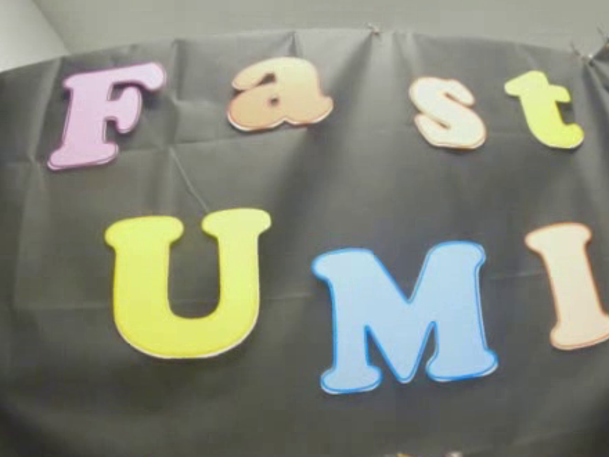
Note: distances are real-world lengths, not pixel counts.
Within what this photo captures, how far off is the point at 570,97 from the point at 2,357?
1695 mm

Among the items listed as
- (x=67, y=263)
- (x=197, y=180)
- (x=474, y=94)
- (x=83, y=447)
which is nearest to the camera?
(x=83, y=447)

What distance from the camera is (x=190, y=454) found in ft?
2.348

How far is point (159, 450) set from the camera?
0.713 meters

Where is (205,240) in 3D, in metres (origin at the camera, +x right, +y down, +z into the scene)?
(-0.201, 0.026, 0.884)

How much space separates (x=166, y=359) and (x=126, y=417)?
0.160m

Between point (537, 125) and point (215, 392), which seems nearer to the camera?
point (215, 392)

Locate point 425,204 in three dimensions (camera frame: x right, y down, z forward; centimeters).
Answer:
(26.4, -6.3, 93.7)

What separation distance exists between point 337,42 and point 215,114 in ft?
1.546

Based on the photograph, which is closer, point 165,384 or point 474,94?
point 165,384

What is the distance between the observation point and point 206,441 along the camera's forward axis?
0.727 metres

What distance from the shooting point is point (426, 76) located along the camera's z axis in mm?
1135

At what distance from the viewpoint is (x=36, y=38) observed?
2.107 m

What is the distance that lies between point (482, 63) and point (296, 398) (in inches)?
45.86

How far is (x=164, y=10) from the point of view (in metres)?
2.393

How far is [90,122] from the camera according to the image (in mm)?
1035

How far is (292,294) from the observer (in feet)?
2.766

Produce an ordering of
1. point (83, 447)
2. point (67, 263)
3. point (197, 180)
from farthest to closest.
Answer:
1. point (197, 180)
2. point (67, 263)
3. point (83, 447)

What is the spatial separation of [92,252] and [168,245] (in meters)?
0.171

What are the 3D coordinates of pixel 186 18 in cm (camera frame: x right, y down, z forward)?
(-71.2, -155.5, 247.9)

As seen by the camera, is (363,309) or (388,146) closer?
(363,309)

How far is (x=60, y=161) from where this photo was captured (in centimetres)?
97.2

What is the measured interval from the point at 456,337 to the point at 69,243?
0.841 meters
